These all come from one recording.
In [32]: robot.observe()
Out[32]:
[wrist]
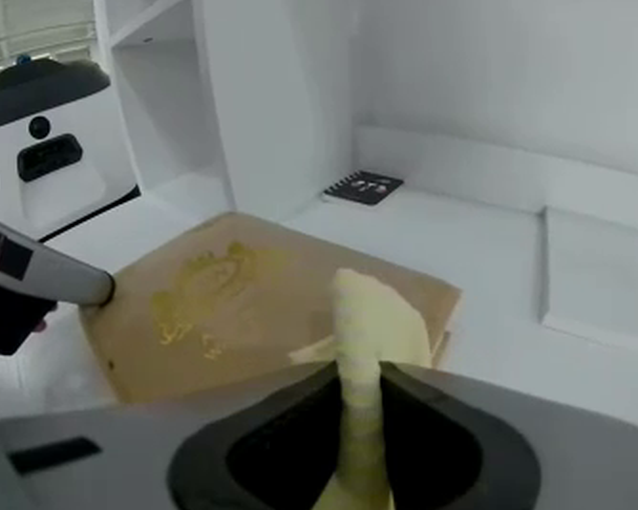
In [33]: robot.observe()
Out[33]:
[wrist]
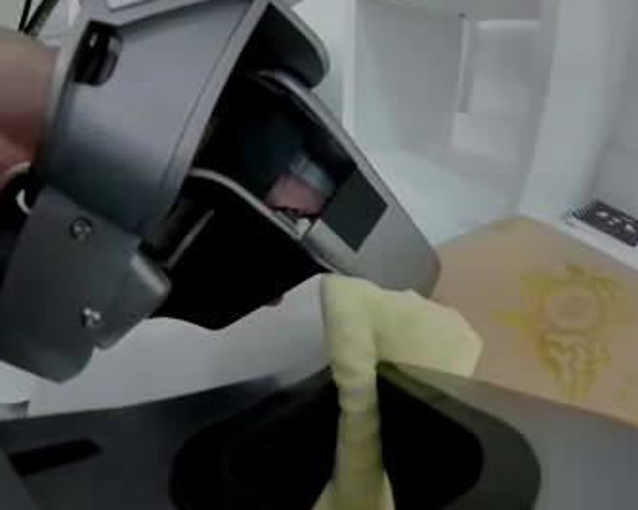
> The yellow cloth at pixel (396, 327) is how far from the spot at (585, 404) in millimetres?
Just about 78 millimetres.
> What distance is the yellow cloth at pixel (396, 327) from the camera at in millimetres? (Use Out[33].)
Roughly 83 millimetres from the viewpoint.
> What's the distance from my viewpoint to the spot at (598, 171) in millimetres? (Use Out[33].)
263 millimetres from the camera.
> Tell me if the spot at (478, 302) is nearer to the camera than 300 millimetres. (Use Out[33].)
yes
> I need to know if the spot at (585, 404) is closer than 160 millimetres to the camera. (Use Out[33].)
yes
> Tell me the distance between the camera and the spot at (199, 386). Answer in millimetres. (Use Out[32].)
Somewhere near 128 millimetres.
